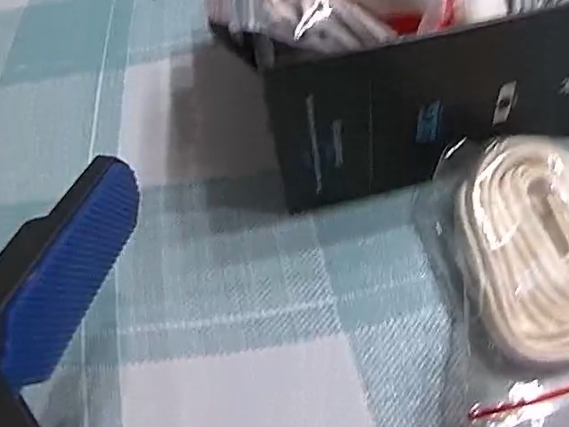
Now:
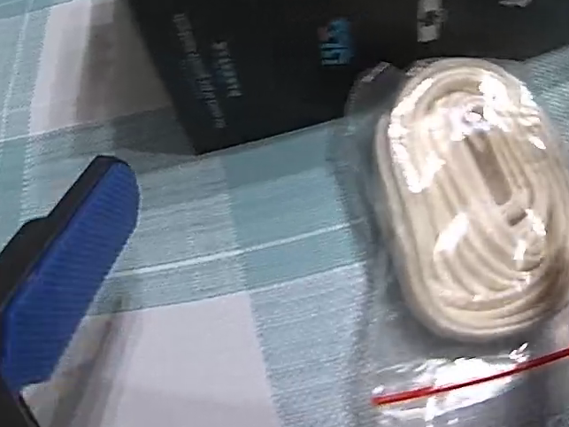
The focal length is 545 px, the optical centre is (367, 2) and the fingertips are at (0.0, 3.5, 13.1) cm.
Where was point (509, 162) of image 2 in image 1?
[567, 222]
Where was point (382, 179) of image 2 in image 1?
[466, 236]
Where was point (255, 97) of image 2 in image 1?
[352, 166]
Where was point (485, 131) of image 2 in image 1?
[547, 197]
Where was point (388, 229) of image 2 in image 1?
[471, 278]
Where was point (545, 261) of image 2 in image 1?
out of view
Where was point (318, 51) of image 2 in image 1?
[415, 129]
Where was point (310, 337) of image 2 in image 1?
[403, 369]
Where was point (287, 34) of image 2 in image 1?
[389, 115]
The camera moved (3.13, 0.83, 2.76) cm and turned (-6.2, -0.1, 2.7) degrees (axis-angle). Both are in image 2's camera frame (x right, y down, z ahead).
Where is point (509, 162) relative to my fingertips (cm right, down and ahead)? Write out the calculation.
Same point in image 1: (567, 222)
Lens distortion: too large to triangulate
Depth by eye ≈ 14.4 cm
Right of the camera ≈ 4.0 cm
Down from the camera ≈ 4.5 cm
From the fingertips = (right, down, depth) - fingertips = (4.0, 4.5, 14.4) - (0.0, 3.5, 13.1) = (4.0, 1.0, 1.3) cm
Between the fingers? maybe
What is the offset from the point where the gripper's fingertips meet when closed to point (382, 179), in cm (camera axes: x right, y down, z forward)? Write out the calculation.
Same point in image 1: (466, 236)
Lens distortion: too large to triangulate
Depth by eye ≈ 14.3 cm
Right of the camera ≈ 0.4 cm
Down from the camera ≈ 4.8 cm
From the fingertips = (right, down, depth) - fingertips = (0.4, 4.8, 14.3) - (0.0, 3.5, 13.1) = (0.4, 1.3, 1.2) cm
Between the fingers? maybe
